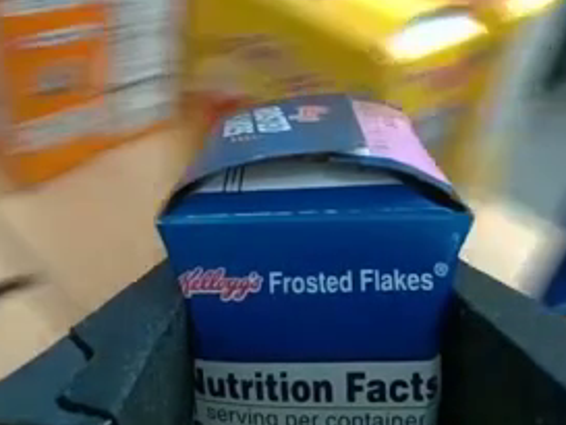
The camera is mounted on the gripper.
- Tell me the distance from the viewpoint to point [54, 42]. In inches, please.
- about 9.8 in
- point [212, 63] further from lens than point [88, 359]
- yes
- Next, the distance between point [212, 63] and point [54, 42]. In inches, please.
- about 3.3 in
- If you stretched a string from point [88, 359] straight to point [434, 382], how long would it be, in inches?
- about 1.8 in
- Looking from the camera, how much further away is point [108, 200] than point [301, 164], in inches?
- about 7.6 in
- What's the camera depth reading for point [434, 382], in inches?
- about 3.5 in
- Tell me if point [5, 241] is beyond 20 in from the camera.
- no
